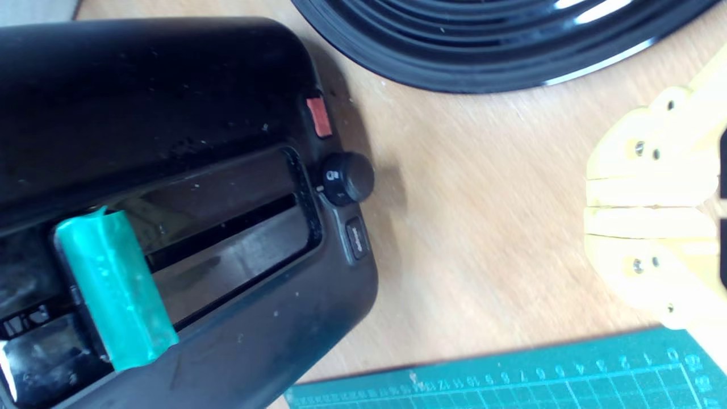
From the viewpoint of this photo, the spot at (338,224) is 296 millimetres away.
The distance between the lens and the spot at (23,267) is 155 millimetres.
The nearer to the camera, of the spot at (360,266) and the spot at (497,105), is the spot at (497,105).
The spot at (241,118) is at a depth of 241 millimetres.
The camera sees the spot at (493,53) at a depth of 243 millimetres.
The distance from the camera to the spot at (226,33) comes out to 250 millimetres.
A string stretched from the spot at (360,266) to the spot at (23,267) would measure 206 millimetres.
